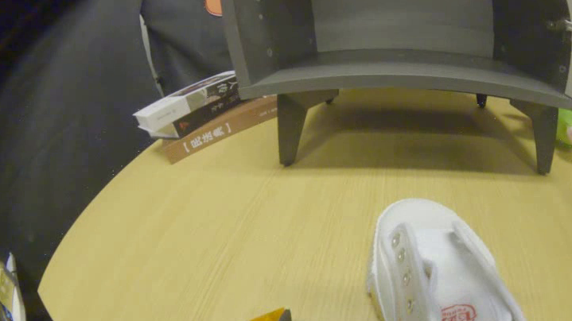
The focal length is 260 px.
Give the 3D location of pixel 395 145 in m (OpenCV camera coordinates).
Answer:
(0.152, -0.028, 0.341)

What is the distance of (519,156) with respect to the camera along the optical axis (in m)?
0.261

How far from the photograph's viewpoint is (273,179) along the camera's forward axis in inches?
12.97

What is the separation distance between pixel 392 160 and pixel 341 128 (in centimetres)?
13.8

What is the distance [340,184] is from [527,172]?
0.259 metres

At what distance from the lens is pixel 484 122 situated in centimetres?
37.0

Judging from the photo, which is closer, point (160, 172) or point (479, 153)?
point (479, 153)

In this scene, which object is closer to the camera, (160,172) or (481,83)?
(481,83)

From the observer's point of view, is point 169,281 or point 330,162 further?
point 330,162

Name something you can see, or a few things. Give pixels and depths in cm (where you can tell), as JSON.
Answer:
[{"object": "white shoe", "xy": [442, 285]}, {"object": "wooden table", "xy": [192, 257], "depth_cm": 23.7}, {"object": "grey shoe cabinet", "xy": [391, 67], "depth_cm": 26.0}]

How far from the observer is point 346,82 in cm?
24.5

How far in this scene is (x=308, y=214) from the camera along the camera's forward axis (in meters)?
0.256

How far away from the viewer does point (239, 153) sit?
428mm

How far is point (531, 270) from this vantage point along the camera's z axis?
0.392 ft

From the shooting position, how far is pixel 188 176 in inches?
15.96

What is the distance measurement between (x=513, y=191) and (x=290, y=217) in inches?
10.27

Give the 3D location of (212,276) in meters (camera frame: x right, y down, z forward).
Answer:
(-0.074, 0.116, 0.208)

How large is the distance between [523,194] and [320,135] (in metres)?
0.315
